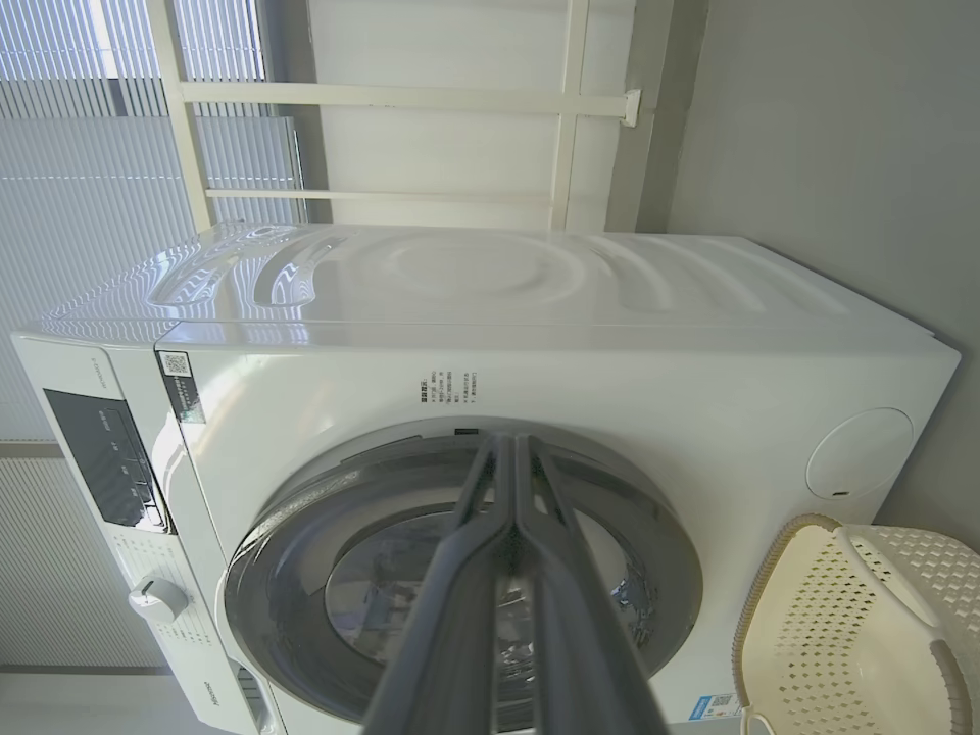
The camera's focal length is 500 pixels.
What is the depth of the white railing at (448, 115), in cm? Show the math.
Actual size ≈ 94.2 cm
Opposite edges: (169, 115), (636, 115)
Size in pixels = 636 − 169 = 467 px
Distance from the camera = focal length × actual size / size in pixels = 500 × 94.2 / 467 = 100.9 cm
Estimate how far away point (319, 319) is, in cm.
41.7
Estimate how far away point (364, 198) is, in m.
1.15
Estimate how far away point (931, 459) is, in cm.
46.4
